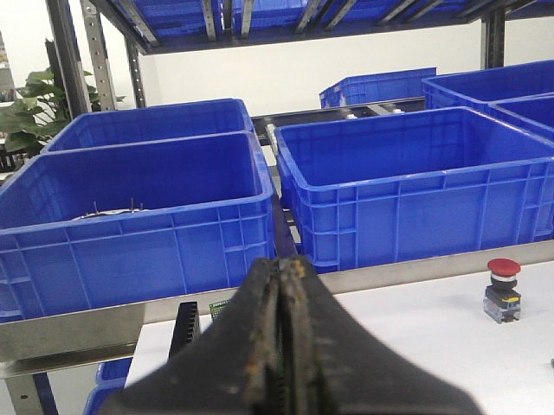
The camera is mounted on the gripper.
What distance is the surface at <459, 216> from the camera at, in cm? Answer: The camera is 66.3 cm from the surface at <459, 216>.
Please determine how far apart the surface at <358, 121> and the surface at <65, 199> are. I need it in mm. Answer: Roughly 623 mm.
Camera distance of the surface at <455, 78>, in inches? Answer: It's about 48.6 in away.
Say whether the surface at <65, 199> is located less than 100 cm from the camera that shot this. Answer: yes
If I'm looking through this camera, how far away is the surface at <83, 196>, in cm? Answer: Close to 87.7 cm.
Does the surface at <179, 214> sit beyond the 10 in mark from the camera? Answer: yes
